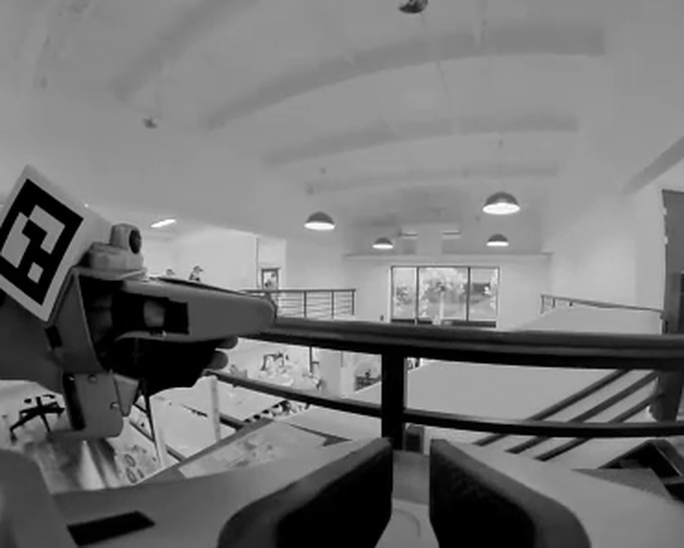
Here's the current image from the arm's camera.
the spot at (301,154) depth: 5.6 meters.
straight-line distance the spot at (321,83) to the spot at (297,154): 2.2 meters.
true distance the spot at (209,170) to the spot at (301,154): 2.0 meters.
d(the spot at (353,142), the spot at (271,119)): 1.5 meters.
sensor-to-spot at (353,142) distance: 5.0 meters.
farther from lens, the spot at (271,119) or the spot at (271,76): The spot at (271,119).
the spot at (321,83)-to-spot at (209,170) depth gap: 2.3 meters.
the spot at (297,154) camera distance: 5.7 meters.
